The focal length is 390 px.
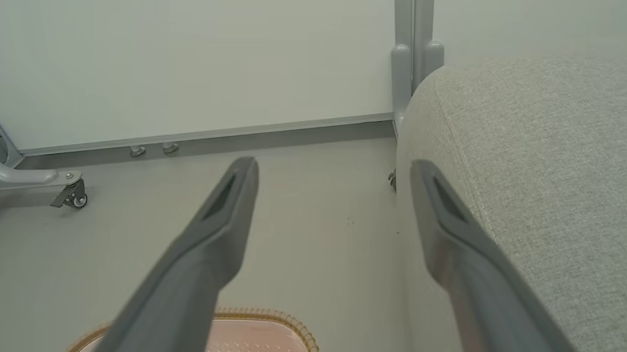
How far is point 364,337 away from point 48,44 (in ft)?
2.71

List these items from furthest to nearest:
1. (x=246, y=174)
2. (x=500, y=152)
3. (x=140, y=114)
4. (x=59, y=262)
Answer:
1. (x=140, y=114)
2. (x=59, y=262)
3. (x=500, y=152)
4. (x=246, y=174)

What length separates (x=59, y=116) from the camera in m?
0.88

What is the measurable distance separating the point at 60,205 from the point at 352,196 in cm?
64.0

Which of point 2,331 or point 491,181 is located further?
point 2,331

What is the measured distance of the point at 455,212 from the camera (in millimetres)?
89

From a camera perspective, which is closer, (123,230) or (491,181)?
(491,181)

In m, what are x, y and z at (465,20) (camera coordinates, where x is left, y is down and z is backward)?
(-0.294, -0.300, -0.710)

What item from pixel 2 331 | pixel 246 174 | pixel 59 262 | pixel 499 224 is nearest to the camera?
pixel 246 174

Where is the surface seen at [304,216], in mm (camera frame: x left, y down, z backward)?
(18, 76, -750)

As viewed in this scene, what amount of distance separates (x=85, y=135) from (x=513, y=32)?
3.215 feet

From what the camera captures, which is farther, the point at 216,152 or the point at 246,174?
the point at 216,152

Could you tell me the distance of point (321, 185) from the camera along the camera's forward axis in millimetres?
809

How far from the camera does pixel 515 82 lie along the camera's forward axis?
36.3cm

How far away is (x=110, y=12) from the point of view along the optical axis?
0.72m

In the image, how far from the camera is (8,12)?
28.61 inches

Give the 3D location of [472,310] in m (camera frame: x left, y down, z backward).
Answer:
(-0.028, 0.024, -0.070)

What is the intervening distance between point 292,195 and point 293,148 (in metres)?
0.17

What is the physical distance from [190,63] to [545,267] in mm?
748

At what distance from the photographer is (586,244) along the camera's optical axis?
22.4 centimetres

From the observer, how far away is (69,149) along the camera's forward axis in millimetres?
956

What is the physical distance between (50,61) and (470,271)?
969 millimetres

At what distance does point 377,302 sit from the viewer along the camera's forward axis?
0.59m
